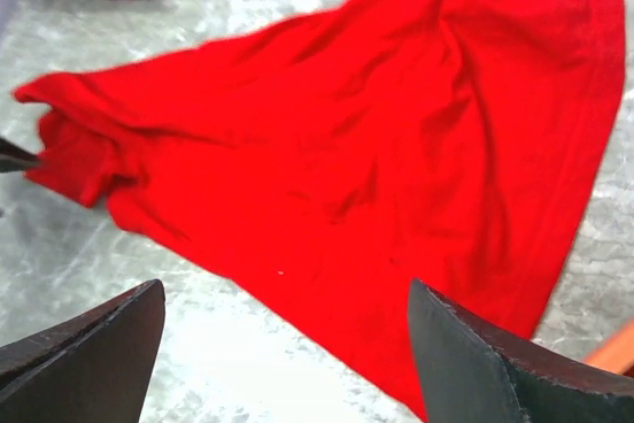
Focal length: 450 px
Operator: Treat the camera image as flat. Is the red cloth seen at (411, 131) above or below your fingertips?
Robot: The red cloth seen at (411, 131) appears above the fingertips in the camera image.
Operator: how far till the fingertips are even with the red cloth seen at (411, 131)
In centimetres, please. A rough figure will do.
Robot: The red cloth seen at (411, 131): 21 centimetres.
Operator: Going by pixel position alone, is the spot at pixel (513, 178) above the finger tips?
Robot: Yes.
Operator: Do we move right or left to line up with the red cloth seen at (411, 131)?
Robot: I'm going with right.
